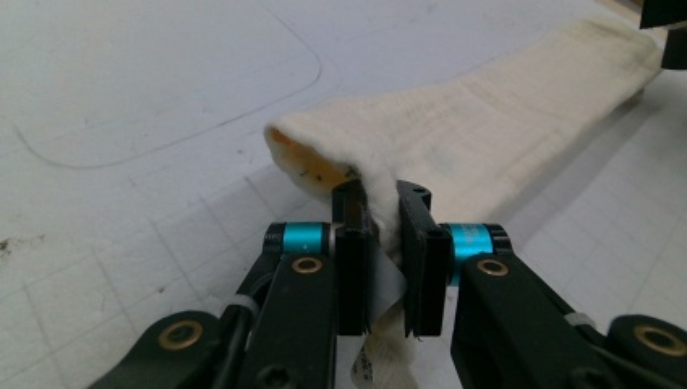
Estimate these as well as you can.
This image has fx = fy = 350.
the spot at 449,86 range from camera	20 cm
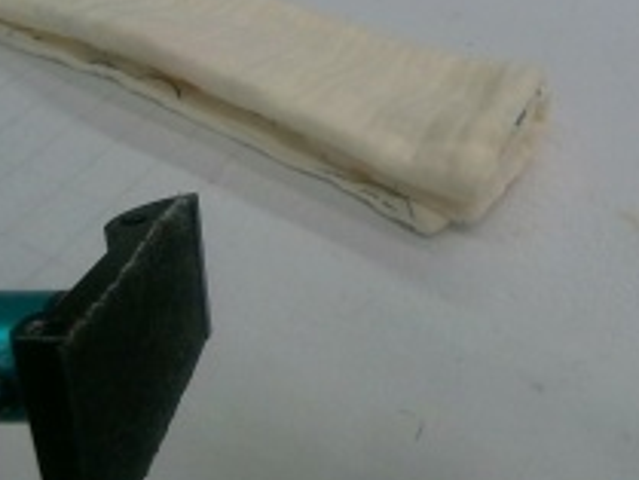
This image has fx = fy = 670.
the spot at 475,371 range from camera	17 cm
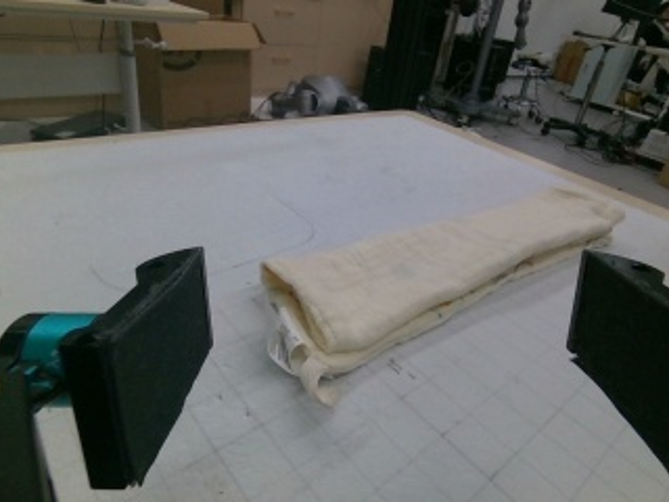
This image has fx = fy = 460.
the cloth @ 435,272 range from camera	27 cm
